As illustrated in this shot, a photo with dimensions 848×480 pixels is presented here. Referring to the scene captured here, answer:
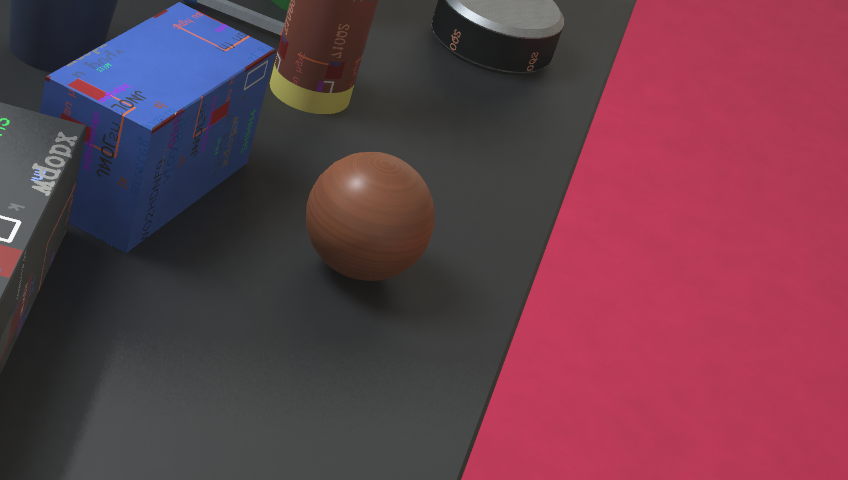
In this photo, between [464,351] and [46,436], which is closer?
[46,436]

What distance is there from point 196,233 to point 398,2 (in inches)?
13.44

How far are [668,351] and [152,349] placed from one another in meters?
1.63

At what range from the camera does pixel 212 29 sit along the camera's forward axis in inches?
36.08

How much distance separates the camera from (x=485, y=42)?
1115 mm

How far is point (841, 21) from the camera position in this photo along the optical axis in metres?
3.50

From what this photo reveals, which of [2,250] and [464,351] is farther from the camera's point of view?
[464,351]

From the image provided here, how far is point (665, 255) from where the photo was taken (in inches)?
101.20

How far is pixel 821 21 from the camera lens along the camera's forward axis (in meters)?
3.47

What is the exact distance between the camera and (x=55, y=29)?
96.4 cm

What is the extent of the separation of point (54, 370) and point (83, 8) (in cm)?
26.3

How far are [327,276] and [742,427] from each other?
1472 mm

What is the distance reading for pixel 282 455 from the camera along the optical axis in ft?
2.53

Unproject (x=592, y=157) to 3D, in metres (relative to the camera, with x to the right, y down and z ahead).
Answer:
(0.271, -0.133, 2.756)

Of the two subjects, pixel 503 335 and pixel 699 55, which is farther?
pixel 699 55

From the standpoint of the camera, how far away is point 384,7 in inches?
45.85

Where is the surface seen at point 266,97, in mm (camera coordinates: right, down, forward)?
(-94, -85, 1025)
